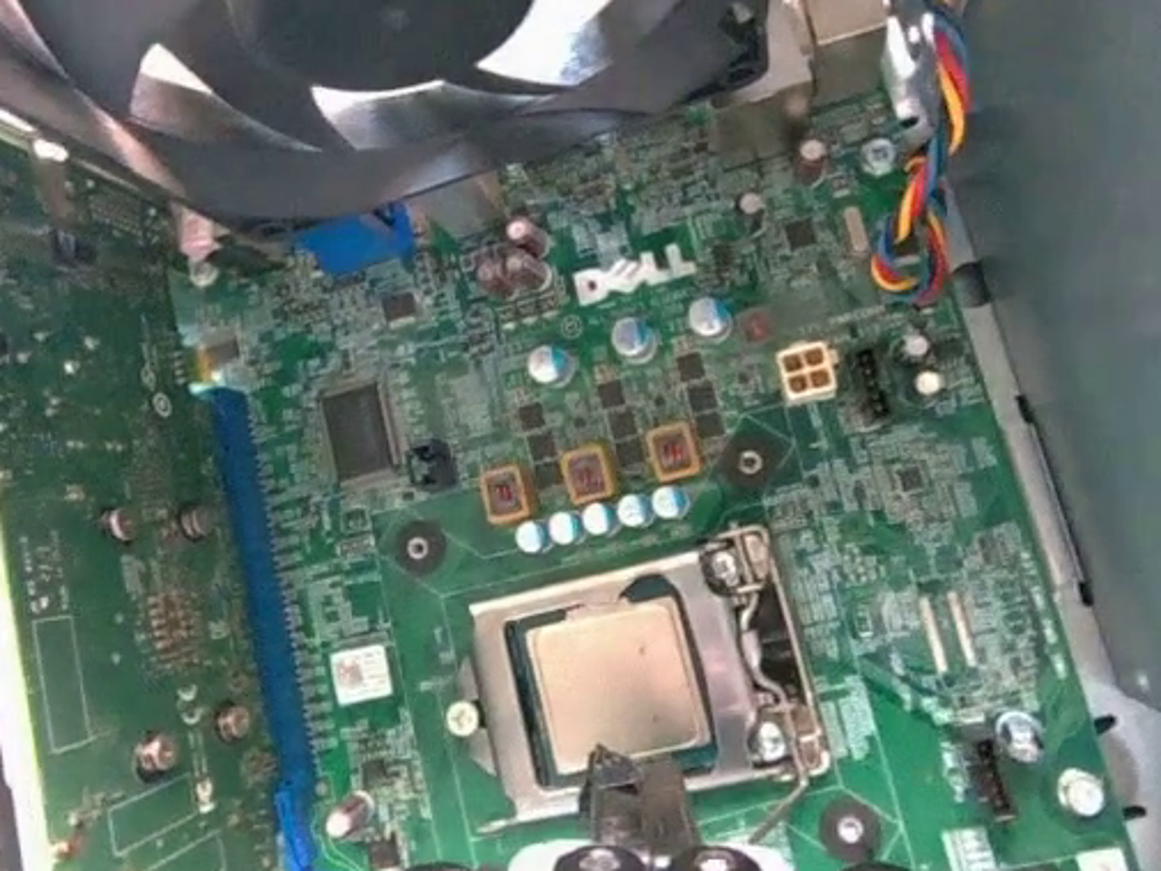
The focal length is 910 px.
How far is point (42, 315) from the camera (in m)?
0.163
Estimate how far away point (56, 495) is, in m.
0.155
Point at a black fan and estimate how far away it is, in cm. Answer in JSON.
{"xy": [300, 33], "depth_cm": 10.8}
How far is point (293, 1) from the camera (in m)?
0.103
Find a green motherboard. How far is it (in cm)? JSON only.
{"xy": [642, 490], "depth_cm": 19.4}
